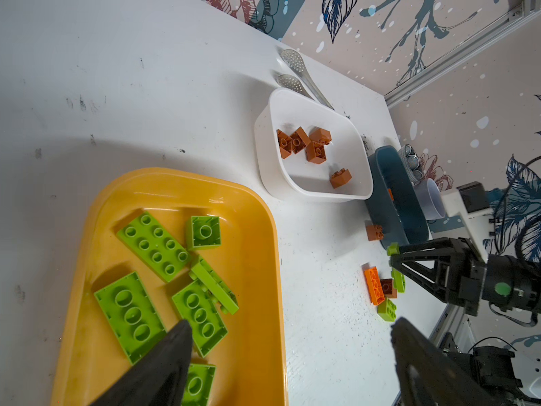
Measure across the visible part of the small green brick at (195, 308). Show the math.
True size ≈ 6.4 cm
Edge pixels: (185, 286), (214, 346)
Size in pixels = √((214 - 185)² + (346 - 286)²) = 67 px
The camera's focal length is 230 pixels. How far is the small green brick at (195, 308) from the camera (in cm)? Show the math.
Distance = focal length × true size / size in pixels = 230 × 6.4 / 67 = 22.0 cm
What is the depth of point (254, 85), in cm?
40.6
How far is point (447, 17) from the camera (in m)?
0.614
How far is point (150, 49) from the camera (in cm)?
29.3
